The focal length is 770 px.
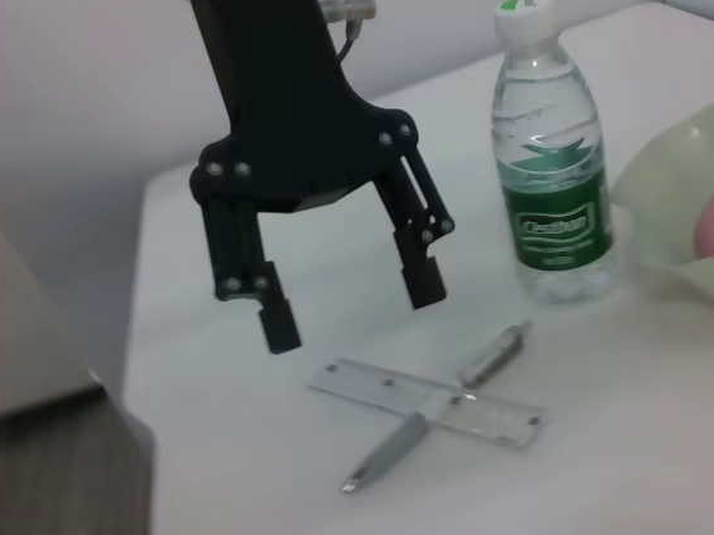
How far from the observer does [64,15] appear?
2.537 ft

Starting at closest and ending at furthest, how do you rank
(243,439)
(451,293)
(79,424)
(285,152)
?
(285,152) → (243,439) → (451,293) → (79,424)

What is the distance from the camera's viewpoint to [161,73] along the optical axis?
81.6 centimetres

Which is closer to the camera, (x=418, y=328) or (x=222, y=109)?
(x=418, y=328)

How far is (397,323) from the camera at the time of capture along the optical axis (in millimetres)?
497

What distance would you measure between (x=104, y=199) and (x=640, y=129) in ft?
1.85

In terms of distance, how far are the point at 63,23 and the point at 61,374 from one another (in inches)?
43.38

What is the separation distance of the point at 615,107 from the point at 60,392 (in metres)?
1.43

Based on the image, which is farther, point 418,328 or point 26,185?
point 26,185

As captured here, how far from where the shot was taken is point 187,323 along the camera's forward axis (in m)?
0.57

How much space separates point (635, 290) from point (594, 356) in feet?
0.20

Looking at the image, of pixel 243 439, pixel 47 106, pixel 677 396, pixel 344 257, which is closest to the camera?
pixel 677 396

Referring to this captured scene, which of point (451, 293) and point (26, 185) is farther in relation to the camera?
point (26, 185)

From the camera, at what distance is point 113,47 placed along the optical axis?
79.5 centimetres

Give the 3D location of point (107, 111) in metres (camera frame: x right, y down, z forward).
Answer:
(-0.259, -0.163, 0.822)

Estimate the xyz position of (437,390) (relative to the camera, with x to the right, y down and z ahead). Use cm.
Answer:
(4.4, 6.7, 41.8)

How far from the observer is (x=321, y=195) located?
299 millimetres

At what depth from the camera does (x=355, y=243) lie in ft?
1.97

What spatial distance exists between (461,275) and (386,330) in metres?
0.07

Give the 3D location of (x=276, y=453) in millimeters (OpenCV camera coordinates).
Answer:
(-44, 102, 426)

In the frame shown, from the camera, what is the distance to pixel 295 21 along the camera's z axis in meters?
0.29

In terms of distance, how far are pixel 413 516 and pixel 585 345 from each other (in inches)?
5.56

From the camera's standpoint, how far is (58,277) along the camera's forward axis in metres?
0.91
